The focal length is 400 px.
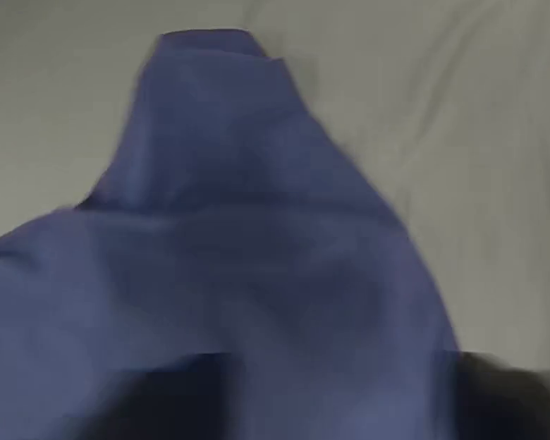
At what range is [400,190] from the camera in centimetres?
21.4

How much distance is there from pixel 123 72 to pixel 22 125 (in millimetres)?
118

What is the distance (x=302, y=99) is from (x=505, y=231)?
0.153 metres

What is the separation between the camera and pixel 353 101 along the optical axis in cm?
24.9

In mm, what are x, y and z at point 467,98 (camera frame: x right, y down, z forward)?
(123, -78, 229)

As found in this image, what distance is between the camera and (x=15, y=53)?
1.397ft

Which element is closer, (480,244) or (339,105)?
(480,244)

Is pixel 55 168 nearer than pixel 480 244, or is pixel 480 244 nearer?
pixel 480 244

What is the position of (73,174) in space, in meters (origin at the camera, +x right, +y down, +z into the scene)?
(-0.156, -0.032, 0.285)

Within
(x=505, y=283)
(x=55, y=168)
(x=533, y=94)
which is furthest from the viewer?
(x=55, y=168)

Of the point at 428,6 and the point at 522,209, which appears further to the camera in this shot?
the point at 428,6

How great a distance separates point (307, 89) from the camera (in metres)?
0.264

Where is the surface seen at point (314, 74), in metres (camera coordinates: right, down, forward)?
(0.026, -0.103, 0.269)

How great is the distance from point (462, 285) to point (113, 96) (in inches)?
11.78

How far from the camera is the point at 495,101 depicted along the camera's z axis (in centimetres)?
22.3

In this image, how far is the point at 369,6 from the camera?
292 millimetres

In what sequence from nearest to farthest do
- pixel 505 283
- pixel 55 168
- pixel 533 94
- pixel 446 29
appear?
pixel 505 283, pixel 533 94, pixel 446 29, pixel 55 168

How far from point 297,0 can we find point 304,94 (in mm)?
121

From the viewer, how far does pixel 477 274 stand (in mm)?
183

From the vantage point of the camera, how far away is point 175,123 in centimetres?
24.3

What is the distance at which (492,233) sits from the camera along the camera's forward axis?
18.9 centimetres

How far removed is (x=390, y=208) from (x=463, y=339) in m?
0.079

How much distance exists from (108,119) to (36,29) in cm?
28.6
